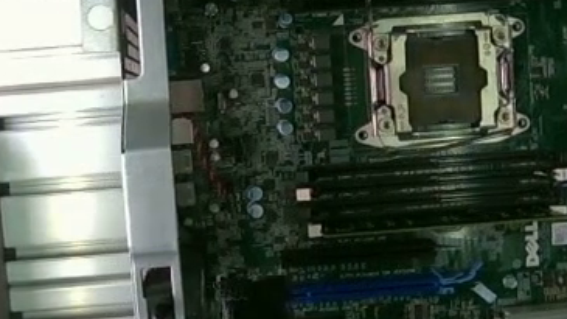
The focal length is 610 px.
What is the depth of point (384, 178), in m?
0.352
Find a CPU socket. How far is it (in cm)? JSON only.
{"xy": [440, 67], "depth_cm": 35.0}
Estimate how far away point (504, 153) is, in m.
0.352
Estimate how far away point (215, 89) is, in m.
0.351
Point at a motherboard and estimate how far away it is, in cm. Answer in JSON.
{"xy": [426, 114], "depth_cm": 35.0}
